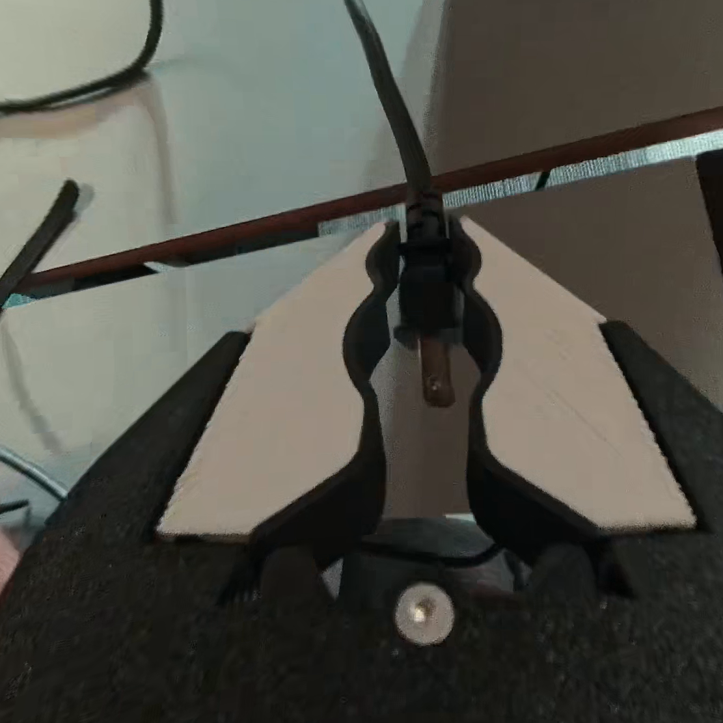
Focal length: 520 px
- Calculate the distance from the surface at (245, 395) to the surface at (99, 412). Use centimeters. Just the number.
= 32
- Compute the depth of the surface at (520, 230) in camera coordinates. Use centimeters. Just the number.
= 26
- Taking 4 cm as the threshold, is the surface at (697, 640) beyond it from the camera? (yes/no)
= yes
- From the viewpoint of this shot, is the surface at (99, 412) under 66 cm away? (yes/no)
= yes
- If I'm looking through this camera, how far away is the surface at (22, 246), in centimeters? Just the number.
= 41
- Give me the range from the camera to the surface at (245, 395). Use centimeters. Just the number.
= 9
